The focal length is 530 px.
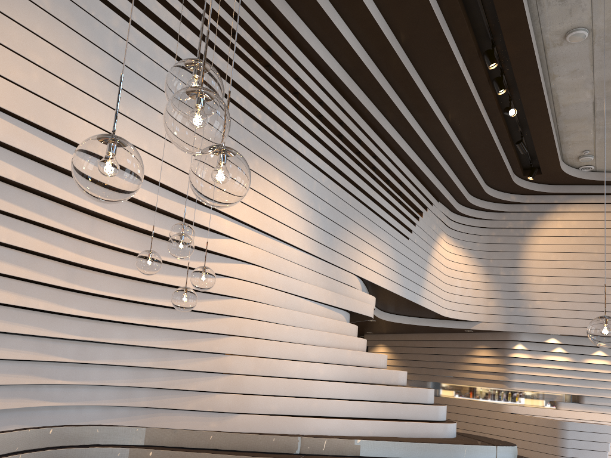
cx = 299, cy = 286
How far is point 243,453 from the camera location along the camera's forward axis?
4.84 meters

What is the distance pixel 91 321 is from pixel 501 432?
10557mm

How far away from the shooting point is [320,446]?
199 inches

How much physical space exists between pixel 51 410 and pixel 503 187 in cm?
1013

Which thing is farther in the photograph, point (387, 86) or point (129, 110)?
point (387, 86)

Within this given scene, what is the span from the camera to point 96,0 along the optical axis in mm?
3584

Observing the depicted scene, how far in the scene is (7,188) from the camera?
10.5 ft

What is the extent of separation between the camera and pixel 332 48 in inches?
251

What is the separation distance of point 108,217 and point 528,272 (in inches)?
397

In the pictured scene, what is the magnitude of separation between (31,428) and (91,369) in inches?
24.4

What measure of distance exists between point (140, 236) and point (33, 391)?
4.73ft

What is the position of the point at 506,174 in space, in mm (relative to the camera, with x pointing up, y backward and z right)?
(2270, -10707, 4211)

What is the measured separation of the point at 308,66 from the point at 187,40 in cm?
225

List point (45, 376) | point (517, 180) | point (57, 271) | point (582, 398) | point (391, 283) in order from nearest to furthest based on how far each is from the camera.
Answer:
point (57, 271) → point (45, 376) → point (391, 283) → point (517, 180) → point (582, 398)

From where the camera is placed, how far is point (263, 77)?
5507 mm

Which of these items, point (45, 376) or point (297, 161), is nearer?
point (45, 376)

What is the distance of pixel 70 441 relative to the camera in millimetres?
4410

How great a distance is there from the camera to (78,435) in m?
4.46

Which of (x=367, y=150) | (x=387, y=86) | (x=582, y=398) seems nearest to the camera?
(x=387, y=86)

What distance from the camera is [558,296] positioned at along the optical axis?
37.3 feet

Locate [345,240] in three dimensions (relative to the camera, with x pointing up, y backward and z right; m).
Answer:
(0.61, -7.00, 0.61)

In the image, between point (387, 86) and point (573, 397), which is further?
point (573, 397)

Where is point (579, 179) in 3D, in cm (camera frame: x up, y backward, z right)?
(225, -1109, 590)
